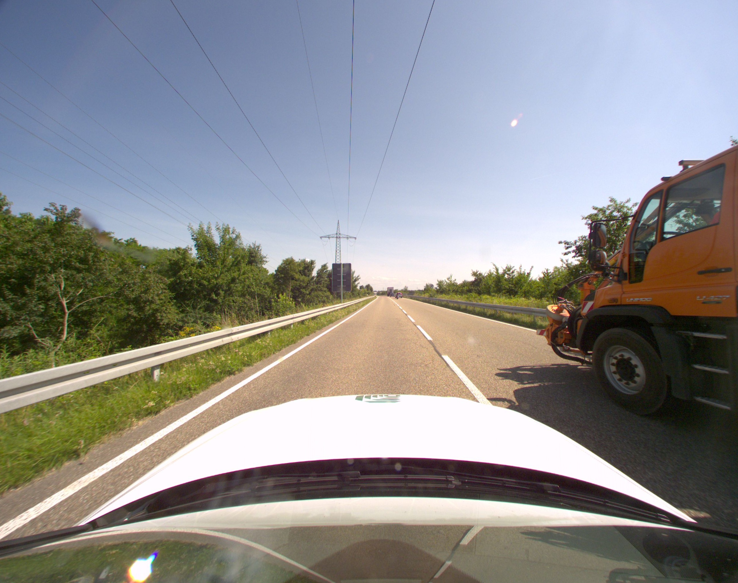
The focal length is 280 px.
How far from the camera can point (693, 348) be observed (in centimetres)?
274

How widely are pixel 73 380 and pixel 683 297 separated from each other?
664 cm

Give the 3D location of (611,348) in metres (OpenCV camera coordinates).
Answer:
(3.17, 0.77, 3.69)

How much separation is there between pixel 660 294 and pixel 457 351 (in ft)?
14.2

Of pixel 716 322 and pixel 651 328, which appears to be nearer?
pixel 716 322

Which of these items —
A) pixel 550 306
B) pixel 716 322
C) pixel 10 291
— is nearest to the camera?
pixel 716 322

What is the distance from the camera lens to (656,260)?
316 centimetres

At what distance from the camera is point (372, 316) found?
1790 cm

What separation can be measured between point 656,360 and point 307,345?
23.5 feet

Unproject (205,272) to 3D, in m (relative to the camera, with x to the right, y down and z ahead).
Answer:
(-9.17, -0.92, 15.07)

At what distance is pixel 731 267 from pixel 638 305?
98 centimetres

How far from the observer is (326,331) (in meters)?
11.1

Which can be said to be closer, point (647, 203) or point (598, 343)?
point (647, 203)

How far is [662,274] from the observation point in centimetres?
309

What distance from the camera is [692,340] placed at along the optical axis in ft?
9.08

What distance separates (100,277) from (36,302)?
1.82 metres

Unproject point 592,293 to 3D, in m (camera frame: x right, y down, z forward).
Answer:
(3.26, 0.06, 4.13)

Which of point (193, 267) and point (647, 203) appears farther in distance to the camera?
point (193, 267)

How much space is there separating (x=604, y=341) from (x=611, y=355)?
0.21m

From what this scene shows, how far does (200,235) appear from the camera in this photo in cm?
1613

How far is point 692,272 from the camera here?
9.20 feet

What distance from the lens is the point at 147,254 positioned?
40.2 metres

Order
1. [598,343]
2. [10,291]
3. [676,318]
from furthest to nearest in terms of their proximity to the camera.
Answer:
[10,291], [598,343], [676,318]
